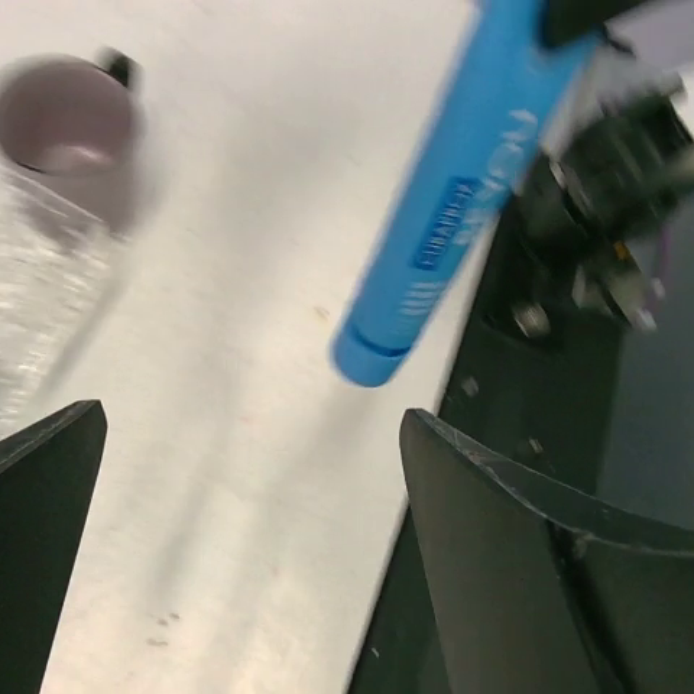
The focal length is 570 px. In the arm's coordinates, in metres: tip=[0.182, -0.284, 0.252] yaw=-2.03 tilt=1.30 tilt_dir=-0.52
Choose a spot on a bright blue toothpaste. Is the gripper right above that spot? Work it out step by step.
Bright blue toothpaste: at (511, 83)
Where the gripper would land: (190, 524)
Gap right in the image ≈ 0.053 m
Gap up in the image ≈ 0.072 m
Image right, in the arm's axes = (cos(yaw), sin(yaw)) = (cos(-2.03), sin(-2.03)) = (-0.443, -0.896)
Image up, in the arm's axes = (-sin(yaw), cos(yaw)) = (0.896, -0.443)
Move = gap right × image right + gap up × image up = 0.053 × (-0.443, -0.896) + 0.072 × (0.896, -0.443) = (0.041, -0.079) m
Goal = tip + move = (0.182, -0.284) + (0.041, -0.079) = (0.223, -0.363) m
Length of the move = √(0.041² + (-0.079)²) = 0.089 m
Lined up (within 0.02 m)? 0.089 ≥ 0.02, so no
